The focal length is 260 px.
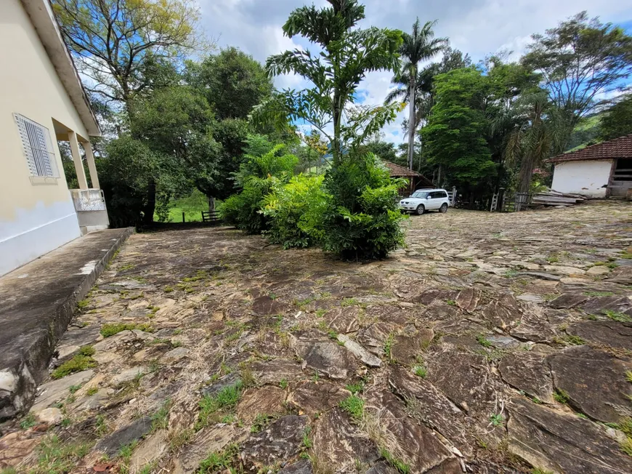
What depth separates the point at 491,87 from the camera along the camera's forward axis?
1806 centimetres

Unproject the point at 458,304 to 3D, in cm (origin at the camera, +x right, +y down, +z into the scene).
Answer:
(141, 66, 255)

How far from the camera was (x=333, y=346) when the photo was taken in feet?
6.68

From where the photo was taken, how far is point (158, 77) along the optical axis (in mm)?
13953

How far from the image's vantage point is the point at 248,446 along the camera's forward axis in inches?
50.1

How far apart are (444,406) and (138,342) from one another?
2325 millimetres

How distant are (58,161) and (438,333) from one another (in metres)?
7.53

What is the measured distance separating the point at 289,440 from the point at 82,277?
10.6 feet

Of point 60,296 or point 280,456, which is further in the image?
point 60,296

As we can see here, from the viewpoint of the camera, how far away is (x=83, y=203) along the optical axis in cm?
689

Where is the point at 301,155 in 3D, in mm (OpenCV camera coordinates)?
(-361, -1982, 6254)

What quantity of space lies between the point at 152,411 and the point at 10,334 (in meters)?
1.32

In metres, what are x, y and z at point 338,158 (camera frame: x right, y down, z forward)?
(0.37, -1.27, 4.16)

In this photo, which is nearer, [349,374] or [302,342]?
[349,374]

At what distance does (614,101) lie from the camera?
1909cm

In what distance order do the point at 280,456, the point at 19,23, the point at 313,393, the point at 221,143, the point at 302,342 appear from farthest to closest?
1. the point at 221,143
2. the point at 19,23
3. the point at 302,342
4. the point at 313,393
5. the point at 280,456

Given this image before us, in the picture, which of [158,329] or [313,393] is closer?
[313,393]

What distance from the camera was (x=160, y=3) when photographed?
12914mm

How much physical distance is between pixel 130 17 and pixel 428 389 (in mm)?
19162

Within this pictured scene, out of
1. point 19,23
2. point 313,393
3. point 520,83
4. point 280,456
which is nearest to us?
point 280,456

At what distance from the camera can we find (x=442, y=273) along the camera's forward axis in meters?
3.41

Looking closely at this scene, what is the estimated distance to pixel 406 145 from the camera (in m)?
29.4

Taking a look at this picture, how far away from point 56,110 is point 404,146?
29450 mm
